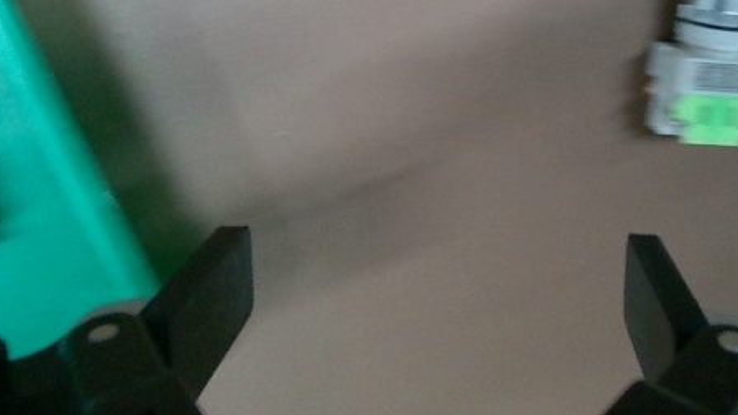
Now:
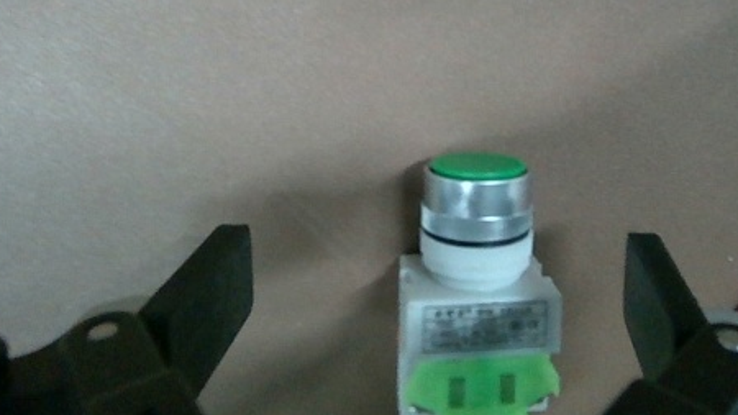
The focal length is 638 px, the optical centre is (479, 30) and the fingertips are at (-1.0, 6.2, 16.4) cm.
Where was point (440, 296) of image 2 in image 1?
[698, 57]
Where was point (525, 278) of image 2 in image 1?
out of view
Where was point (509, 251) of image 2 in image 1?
out of view
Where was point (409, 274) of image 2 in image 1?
[667, 49]
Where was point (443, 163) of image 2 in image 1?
out of view
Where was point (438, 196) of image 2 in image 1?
out of view
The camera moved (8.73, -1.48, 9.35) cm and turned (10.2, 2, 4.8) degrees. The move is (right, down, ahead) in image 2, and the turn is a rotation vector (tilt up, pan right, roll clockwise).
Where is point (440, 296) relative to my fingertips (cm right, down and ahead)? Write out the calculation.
In image 1: (698, 57)
Lens distortion: small
Corrected for the turn = (698, 57) rotated by (-10.2, -2, -4.8) degrees = (684, 154)
Parallax in x = 684 - 440 = 244 px
Pixels from centre = 684 - 479 = 205 px
Depth = (focal length · move right - pixels from centre · move ahead) / parallax = (638 · 8.73 - 205 · 9.35) / 244 = (5569.74 - 1916.75) / 244 = 3652.99 / 244 = 15.0 cm
Right of the camera = (x - centre x) · depth / focal length = (440 - 479) · 15.0 / 638 = -0.9 cm
Down from the camera = (y - centre y) · depth / focal length = (296 - 30) · 15.0 / 638 = 6.3 cm
Offset = (right, down, depth) - fingertips = (-0.9, 6.3, 15.0) - (-1.0, 6.2, 16.4) = (0.1, 0.1, -1.4) cm
Would closing now pinch that exact spot? yes
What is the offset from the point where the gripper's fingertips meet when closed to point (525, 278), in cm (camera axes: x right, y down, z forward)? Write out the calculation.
In image 1: out of view, so can't triangulate
Depth by eye ≈ 15.4 cm
Right of the camera = (x - centre x) · depth / focal length = (525 - 479) · 15.4 / 638 = 1.1 cm
Down from the camera = (y - centre y) · depth / focal length = (278 - 30) · 15.4 / 638 = 6.0 cm
Offset = (right, down, depth) - fingertips = (1.1, 6.0, 15.4) - (-1.0, 6.2, 16.4) = (2.1, -0.2, -1.0) cm
Would closing now pinch that exact spot? maybe
